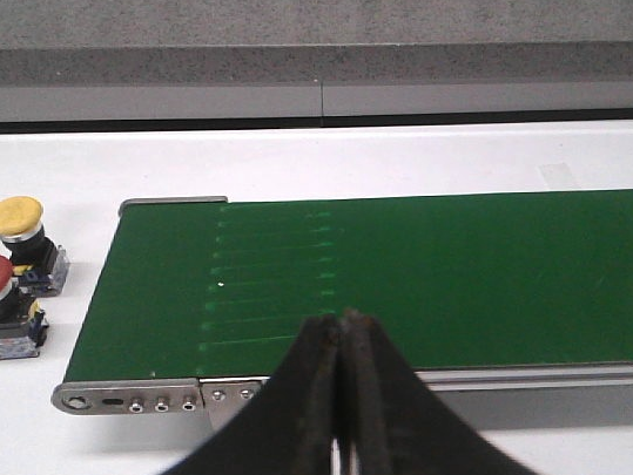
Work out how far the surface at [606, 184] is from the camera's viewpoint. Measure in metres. 0.543 metres
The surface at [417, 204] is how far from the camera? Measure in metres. 0.426 metres
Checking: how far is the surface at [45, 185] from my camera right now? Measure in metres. 0.559 metres
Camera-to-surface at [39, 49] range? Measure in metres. 0.555 metres
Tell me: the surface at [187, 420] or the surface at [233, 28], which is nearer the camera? the surface at [187, 420]
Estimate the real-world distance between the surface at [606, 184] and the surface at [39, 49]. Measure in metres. 0.554 metres
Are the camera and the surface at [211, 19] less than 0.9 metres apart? yes
